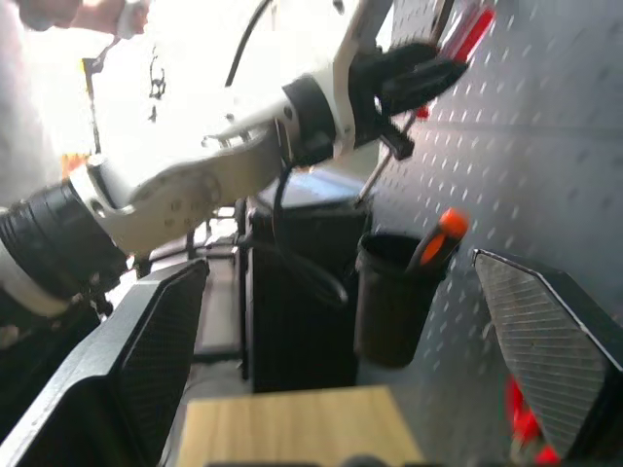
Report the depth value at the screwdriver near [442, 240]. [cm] 30.1 cm
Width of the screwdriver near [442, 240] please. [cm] 2.4 cm
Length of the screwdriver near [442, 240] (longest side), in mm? 56 mm
